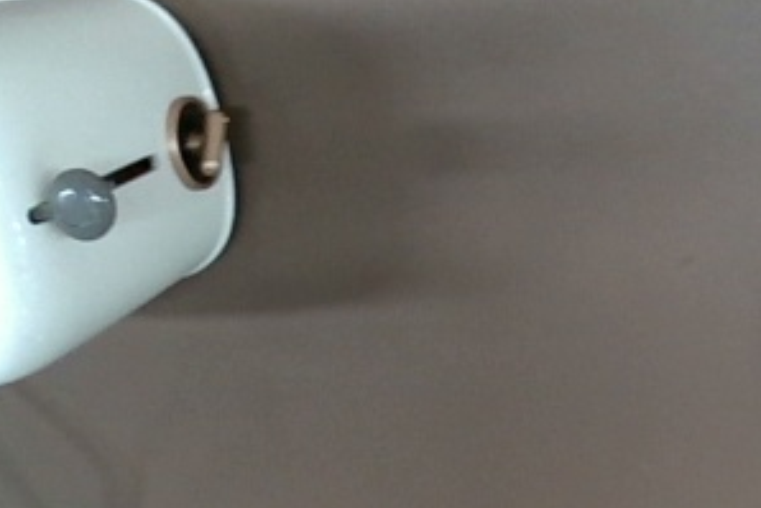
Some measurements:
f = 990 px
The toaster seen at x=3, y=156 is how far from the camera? about 32.1 centimetres
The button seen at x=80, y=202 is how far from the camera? about 32.5 centimetres
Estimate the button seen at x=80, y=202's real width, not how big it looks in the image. about 2.3 centimetres
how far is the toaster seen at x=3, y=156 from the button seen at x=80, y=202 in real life about 2.8 centimetres
